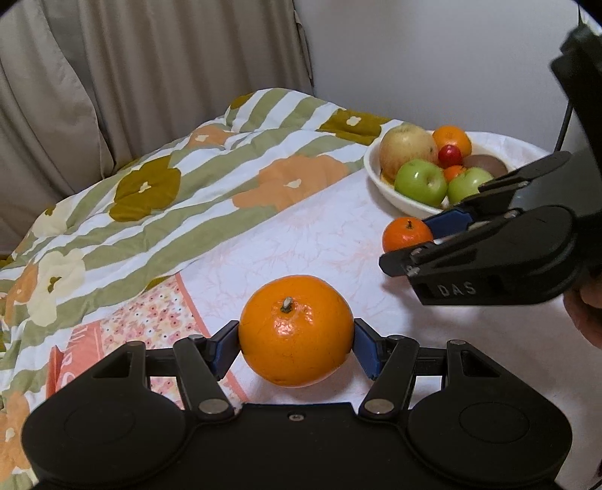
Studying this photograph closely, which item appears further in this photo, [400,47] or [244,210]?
[400,47]

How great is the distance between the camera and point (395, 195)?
247 millimetres

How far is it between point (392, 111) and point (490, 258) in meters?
1.15

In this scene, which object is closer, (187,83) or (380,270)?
(380,270)

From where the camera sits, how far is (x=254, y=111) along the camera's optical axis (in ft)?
3.17

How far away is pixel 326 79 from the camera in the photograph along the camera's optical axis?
1.17m

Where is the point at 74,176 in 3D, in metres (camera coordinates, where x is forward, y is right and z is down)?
(0.807, -0.868, -0.333)

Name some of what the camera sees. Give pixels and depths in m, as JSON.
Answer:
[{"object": "mandarin", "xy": [405, 235], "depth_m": 0.187}, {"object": "white patterned cloth", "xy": [309, 241], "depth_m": 0.269}, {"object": "large orange", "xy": [296, 331], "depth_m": 0.120}]

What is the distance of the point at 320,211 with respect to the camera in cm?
29.8

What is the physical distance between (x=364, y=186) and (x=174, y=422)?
1.026ft

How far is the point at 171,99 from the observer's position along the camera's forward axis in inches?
38.78

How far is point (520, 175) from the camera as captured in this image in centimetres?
13.0

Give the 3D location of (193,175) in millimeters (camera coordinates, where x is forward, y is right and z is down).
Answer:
(712, -282, -236)

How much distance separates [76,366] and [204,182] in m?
0.60

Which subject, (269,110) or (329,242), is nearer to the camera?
(329,242)

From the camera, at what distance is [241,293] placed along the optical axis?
0.24 meters

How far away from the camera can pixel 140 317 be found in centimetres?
23.7

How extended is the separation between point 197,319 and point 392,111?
1131mm
